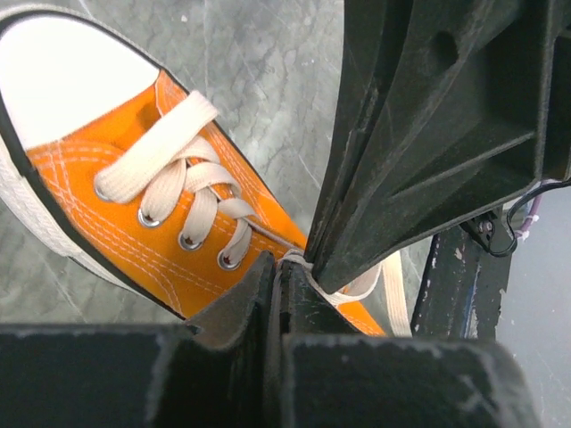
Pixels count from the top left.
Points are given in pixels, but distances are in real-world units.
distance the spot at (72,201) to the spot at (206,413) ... 109 mm
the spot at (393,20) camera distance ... 98 mm
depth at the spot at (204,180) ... 150 mm
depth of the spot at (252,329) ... 80 mm
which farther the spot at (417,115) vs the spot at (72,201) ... the spot at (72,201)
